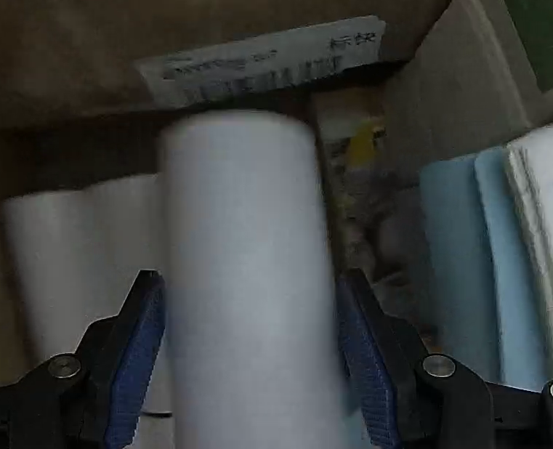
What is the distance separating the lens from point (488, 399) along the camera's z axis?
6.9 centimetres

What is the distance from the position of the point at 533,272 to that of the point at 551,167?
2.3cm

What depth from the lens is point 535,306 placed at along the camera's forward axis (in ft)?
0.292

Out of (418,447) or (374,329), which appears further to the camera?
(374,329)

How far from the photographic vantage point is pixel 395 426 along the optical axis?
0.070 m

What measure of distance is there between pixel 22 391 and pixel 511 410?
0.286 ft

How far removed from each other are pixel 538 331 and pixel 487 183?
0.037 metres

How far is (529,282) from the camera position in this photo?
8.9 centimetres

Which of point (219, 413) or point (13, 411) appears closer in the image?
point (13, 411)

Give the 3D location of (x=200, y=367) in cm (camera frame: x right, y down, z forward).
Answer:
(-1.6, 3.3, 9.6)

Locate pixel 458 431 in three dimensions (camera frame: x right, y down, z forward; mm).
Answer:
(29, 34, 63)

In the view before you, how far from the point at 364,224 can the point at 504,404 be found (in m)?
0.136

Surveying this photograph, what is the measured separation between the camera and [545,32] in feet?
0.287

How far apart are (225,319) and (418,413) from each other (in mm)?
44

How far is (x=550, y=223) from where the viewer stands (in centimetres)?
8.4

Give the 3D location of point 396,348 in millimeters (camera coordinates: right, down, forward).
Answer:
(24, 26, 87)

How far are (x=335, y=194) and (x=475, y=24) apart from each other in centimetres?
10.5

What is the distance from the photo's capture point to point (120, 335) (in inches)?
3.54

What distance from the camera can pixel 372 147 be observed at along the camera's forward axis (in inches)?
7.90

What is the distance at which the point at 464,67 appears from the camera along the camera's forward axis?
12.8cm
